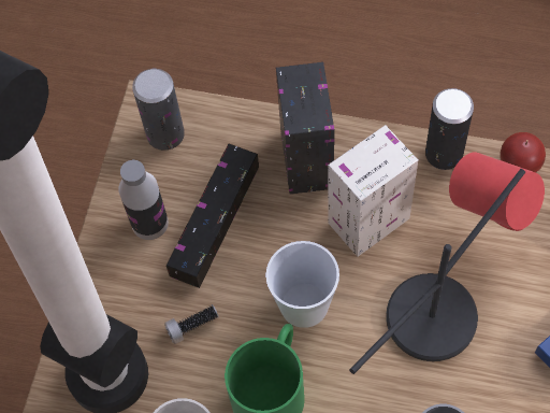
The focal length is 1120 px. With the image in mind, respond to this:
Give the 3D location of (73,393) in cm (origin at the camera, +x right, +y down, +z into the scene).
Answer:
(-24.6, 22.8, 138.3)

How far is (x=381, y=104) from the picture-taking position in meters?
2.333

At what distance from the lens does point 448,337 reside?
4.634ft

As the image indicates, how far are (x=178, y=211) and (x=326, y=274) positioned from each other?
0.237 meters

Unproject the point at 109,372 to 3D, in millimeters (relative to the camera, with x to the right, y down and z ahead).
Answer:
(-189, 189, 1287)

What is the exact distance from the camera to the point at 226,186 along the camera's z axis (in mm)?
1493

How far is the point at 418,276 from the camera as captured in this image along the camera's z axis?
1.450 meters

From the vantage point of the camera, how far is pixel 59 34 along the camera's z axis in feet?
8.021

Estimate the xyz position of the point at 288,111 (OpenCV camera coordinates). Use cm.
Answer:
(1.7, -11.9, 139.5)

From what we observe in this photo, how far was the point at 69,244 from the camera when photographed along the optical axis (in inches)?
41.88

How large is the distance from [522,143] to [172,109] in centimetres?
47.0

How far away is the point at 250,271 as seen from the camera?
4.855 ft

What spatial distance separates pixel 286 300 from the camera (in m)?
1.455

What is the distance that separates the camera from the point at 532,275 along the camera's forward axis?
1459 mm
